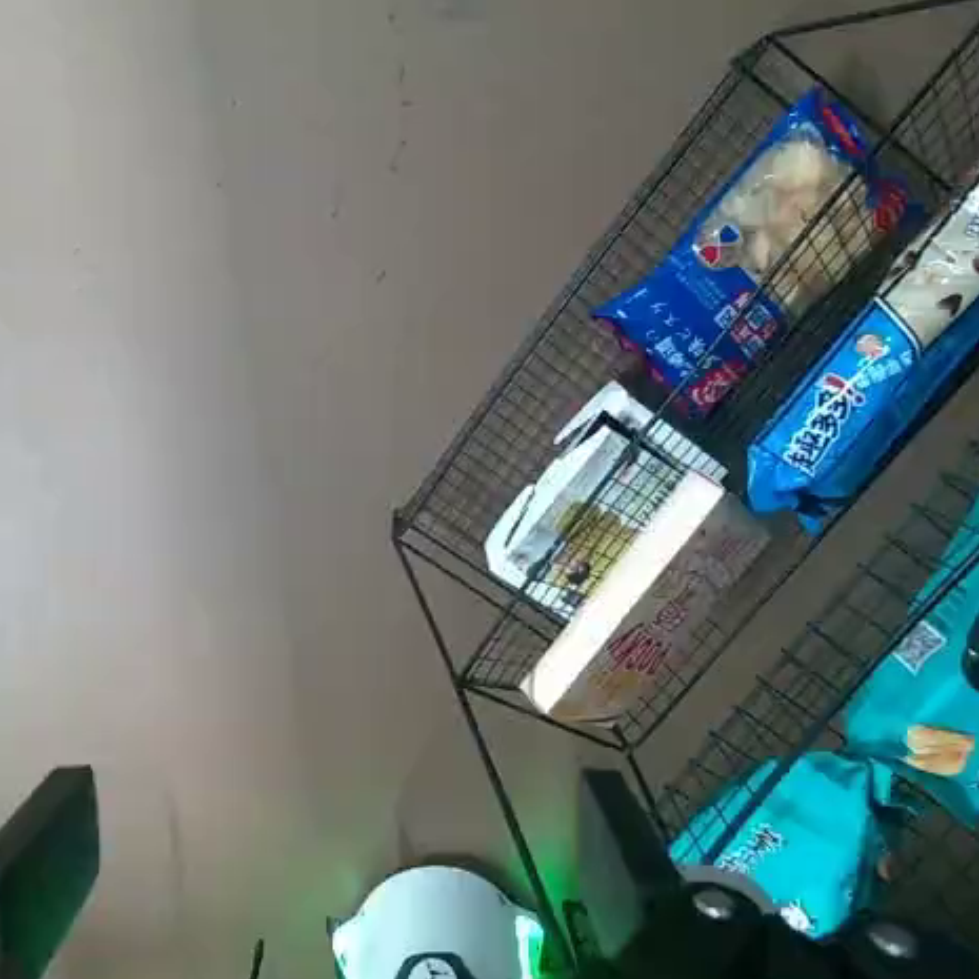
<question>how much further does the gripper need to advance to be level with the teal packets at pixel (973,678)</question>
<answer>Approximately 8.6cm.</answer>
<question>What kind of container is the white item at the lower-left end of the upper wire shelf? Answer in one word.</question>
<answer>Box</answer>
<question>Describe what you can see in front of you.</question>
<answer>A black wire rack stands at an angle over a plain greyish-brown surface, holding blue snack bags and a white box on one shelf and teal packets on another. At the bottom there is a rounded white device with a green glow beside it, and dark gripper fingers show at the lower edge.</answer>
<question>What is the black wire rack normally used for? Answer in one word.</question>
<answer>Storage</answer>
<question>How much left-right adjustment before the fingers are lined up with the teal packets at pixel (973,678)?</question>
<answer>18.3cm to the right.</answer>
